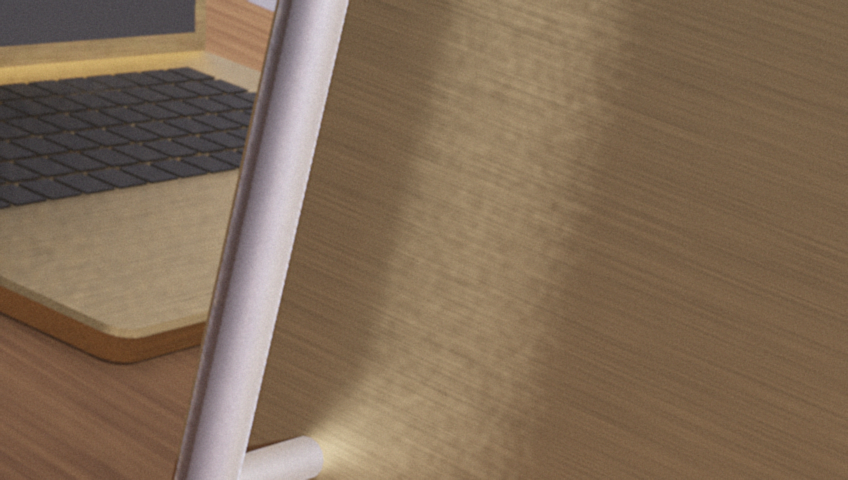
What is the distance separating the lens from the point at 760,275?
36.1 centimetres

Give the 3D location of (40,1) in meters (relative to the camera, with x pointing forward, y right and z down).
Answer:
(0.961, -0.165, -0.102)

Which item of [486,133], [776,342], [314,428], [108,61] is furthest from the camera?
[108,61]

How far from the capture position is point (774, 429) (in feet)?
1.190

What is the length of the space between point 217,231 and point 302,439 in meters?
0.385

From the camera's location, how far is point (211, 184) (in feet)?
2.785

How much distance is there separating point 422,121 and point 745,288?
67 millimetres

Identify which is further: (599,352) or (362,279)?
(362,279)

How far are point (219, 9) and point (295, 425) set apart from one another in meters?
0.834

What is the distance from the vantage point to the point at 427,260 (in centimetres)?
39.7

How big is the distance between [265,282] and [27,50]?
60.5 cm

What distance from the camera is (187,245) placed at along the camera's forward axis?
76.9cm

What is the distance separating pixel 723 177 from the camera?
36.3 centimetres

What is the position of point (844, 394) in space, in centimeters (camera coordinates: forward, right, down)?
(35.5, 6.7, 2.5)

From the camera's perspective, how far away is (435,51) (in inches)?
15.40

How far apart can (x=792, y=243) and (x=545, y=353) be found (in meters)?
0.051

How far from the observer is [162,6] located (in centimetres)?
103.5

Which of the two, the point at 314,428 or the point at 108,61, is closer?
the point at 314,428

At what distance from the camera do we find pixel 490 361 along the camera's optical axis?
15.42 inches

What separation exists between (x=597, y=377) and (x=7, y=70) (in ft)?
1.988

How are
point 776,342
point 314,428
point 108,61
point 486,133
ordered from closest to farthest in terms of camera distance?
point 776,342
point 486,133
point 314,428
point 108,61

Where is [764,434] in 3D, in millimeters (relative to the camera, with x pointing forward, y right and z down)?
(364, 55, 32)
